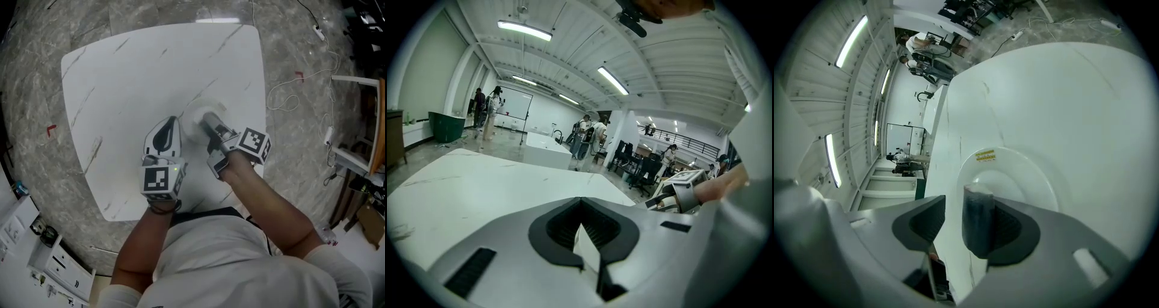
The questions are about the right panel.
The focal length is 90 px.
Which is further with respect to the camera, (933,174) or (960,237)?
(933,174)

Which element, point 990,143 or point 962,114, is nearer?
point 990,143

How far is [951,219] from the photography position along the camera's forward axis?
0.224 meters

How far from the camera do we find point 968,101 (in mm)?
200

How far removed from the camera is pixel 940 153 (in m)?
0.331

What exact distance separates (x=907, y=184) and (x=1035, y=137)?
5.312m

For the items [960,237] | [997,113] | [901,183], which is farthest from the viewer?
[901,183]

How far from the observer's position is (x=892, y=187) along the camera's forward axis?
356.8 centimetres

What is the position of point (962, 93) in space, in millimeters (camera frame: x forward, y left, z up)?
(226, 5, 163)

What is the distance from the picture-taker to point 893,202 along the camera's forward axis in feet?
9.624

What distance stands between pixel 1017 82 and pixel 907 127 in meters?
4.015

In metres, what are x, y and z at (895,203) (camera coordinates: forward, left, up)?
(2.934, 2.859, -2.114)

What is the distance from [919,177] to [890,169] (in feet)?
6.144

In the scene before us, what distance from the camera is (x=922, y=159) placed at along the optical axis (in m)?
3.358

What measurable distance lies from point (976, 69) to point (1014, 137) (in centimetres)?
20.7

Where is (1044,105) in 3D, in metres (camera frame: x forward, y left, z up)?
(0.072, -0.085, 0.051)

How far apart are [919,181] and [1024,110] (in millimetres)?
4011

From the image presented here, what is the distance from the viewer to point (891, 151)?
3238mm

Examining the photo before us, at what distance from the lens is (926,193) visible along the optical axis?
0.492 meters

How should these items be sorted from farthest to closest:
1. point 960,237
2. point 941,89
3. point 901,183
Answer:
1. point 901,183
2. point 941,89
3. point 960,237

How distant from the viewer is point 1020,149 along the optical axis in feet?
0.306

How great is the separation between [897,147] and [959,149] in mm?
4168
